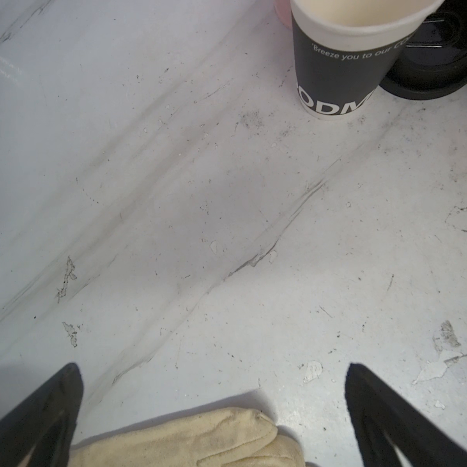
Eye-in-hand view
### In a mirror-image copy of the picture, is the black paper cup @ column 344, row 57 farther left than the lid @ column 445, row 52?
No

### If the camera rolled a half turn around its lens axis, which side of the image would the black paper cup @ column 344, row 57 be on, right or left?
Left

